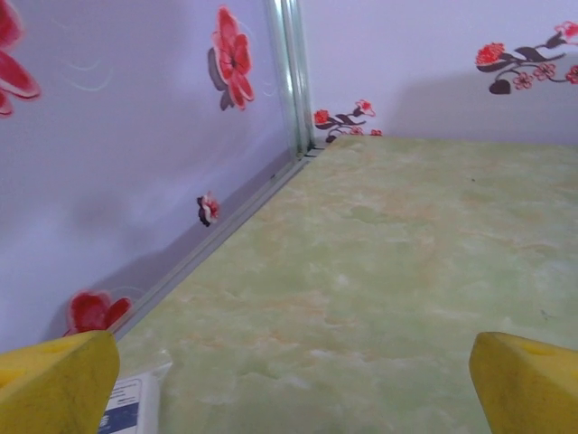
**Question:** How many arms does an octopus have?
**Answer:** Eight arms

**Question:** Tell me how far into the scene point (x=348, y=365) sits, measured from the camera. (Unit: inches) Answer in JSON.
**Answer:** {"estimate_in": 8.7}

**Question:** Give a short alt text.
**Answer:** Gripper over a green marbled surface with floral walls

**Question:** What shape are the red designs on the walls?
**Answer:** They are shaped like flowers.

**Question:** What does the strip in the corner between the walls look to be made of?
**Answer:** It looks like shiny metal.

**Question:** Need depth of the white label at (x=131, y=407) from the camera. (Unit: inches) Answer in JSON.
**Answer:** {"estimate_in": 7.7}

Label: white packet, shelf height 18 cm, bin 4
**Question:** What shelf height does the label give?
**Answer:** The label gives a shelf height of 18 cm.

